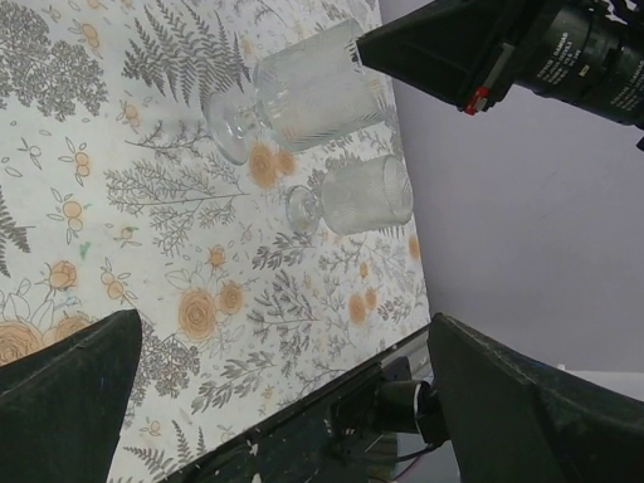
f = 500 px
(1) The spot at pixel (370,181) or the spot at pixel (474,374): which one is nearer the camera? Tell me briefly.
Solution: Going with the spot at pixel (474,374).
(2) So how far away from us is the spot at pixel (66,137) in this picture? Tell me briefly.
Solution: Somewhere near 31.7 centimeters.
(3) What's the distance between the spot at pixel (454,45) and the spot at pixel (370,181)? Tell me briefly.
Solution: Around 15.0 centimeters.
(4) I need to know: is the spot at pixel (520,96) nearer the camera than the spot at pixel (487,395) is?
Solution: no
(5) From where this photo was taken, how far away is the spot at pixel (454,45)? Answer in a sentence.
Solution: The depth is 33.2 centimeters.
